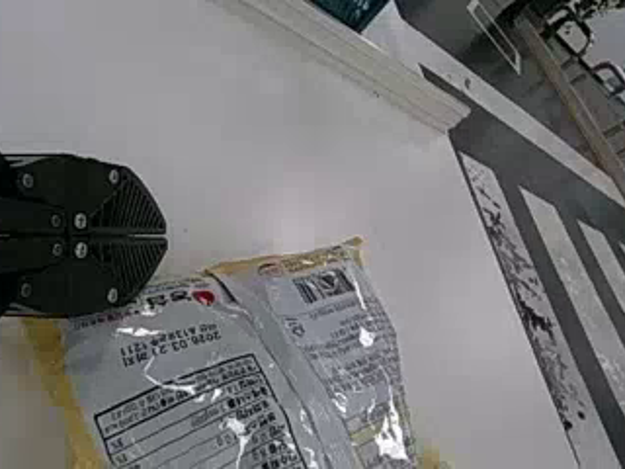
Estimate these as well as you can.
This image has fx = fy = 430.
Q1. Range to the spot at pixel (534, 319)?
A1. 2242mm.

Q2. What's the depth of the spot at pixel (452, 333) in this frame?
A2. I'd estimate 372mm.

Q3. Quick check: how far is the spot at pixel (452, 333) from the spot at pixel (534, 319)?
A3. 2167mm or so.

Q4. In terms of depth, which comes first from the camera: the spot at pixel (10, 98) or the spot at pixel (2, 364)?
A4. The spot at pixel (2, 364), by the look of it.

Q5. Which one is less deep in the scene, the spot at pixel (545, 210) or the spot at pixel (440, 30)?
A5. The spot at pixel (545, 210), I think.

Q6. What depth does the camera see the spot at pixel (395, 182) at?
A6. Estimated at 442mm.

